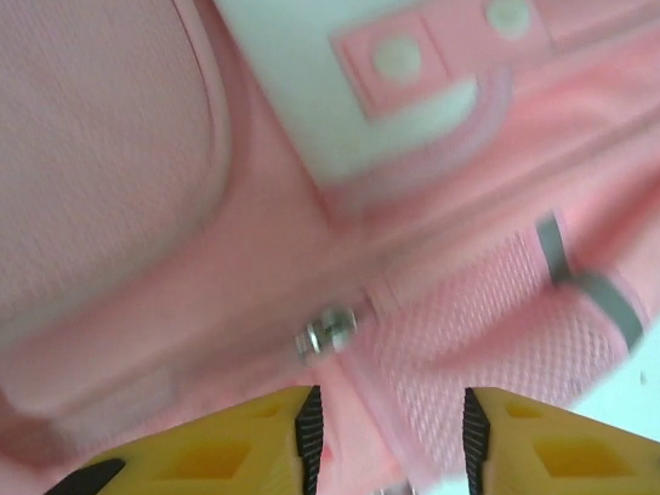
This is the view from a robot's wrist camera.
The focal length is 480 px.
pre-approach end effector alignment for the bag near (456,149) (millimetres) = right 17, then up 35
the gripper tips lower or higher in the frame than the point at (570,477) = higher
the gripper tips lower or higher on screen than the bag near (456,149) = lower
